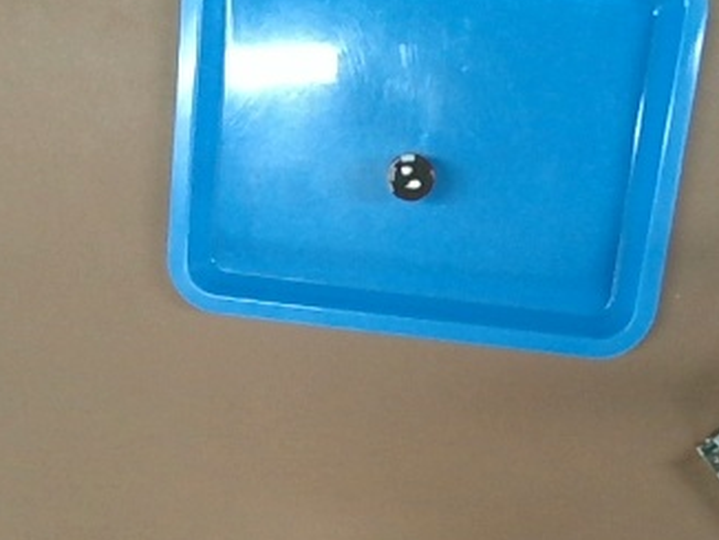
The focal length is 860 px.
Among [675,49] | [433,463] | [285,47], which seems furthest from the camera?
[433,463]

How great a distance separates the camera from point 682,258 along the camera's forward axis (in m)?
0.589

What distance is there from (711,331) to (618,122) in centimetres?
16.1

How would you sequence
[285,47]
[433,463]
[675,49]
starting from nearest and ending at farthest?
1. [675,49]
2. [285,47]
3. [433,463]

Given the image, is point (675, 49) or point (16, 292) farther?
point (16, 292)

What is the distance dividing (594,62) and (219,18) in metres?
0.251

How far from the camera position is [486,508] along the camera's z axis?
628 millimetres

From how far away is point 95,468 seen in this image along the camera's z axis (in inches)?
25.50

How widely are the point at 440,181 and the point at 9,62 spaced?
0.310 m

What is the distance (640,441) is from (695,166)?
0.654ft

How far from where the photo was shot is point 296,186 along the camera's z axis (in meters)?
0.602

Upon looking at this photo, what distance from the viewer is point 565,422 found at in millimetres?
613

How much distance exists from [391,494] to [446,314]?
149 mm

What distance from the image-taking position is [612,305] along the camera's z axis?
1.935 feet

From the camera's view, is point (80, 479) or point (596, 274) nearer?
point (596, 274)

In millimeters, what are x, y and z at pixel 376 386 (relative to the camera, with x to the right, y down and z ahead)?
(12, 86, 620)

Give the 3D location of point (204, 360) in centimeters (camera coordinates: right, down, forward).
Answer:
(-11.4, 6.7, 62.7)

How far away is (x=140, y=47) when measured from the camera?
595 millimetres

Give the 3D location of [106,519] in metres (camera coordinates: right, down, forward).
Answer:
(-0.195, 0.193, 0.654)

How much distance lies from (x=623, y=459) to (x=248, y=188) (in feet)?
1.095

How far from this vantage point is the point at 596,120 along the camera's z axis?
579 mm

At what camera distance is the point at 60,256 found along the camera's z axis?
623mm
